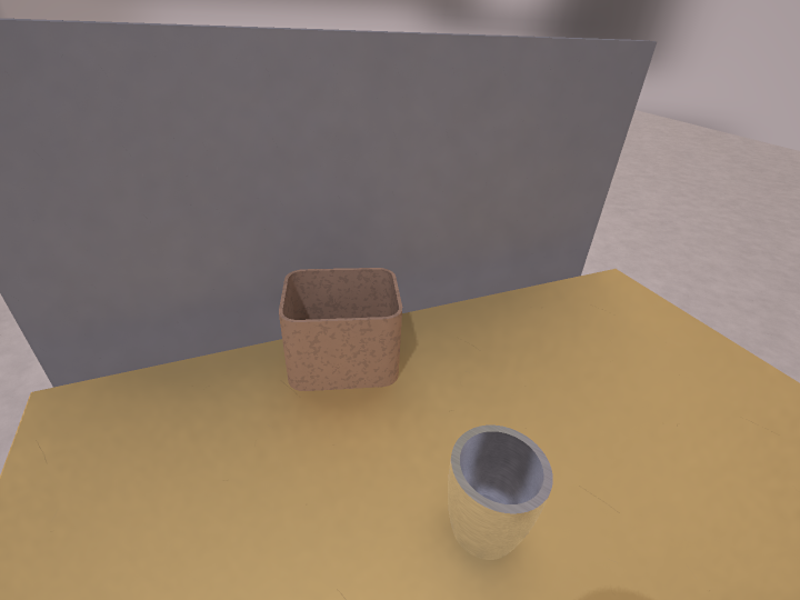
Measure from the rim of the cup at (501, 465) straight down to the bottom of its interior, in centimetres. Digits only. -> 5.5
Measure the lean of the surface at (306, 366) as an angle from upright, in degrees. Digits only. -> 0
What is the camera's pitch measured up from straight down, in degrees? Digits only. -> 56
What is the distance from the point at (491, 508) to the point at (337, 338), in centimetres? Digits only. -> 16.4
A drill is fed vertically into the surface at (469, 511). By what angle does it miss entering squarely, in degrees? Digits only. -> 88
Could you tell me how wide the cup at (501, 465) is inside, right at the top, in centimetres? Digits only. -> 4.5
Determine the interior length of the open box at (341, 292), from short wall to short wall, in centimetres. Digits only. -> 8.8
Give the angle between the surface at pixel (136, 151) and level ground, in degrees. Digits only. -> 90
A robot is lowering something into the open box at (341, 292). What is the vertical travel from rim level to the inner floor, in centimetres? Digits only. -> 6.8
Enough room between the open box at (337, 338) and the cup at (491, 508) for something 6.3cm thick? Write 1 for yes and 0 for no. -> 1
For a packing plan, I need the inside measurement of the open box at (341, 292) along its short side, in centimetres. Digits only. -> 7.1
